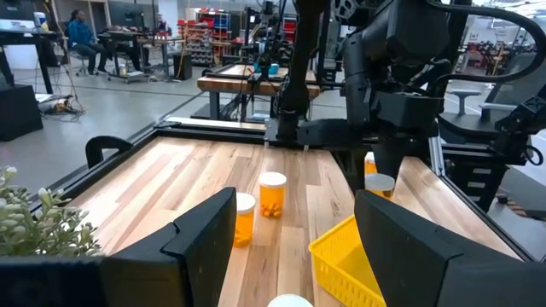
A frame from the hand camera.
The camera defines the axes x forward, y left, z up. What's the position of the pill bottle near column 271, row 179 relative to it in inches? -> (17.7, 0.2, -1.5)
